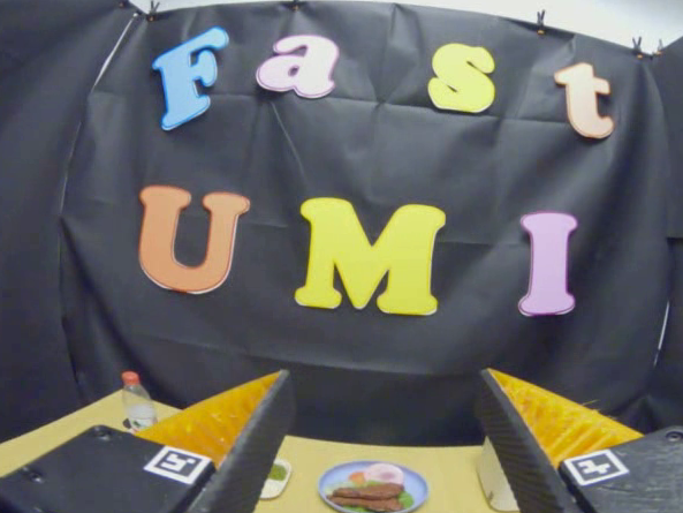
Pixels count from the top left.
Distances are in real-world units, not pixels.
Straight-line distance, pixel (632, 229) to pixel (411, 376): 73.2 cm.
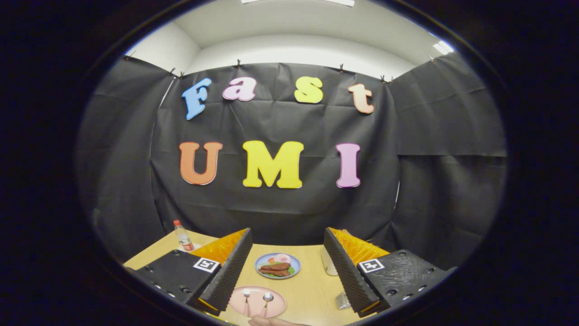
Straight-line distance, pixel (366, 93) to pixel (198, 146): 122.5 cm.
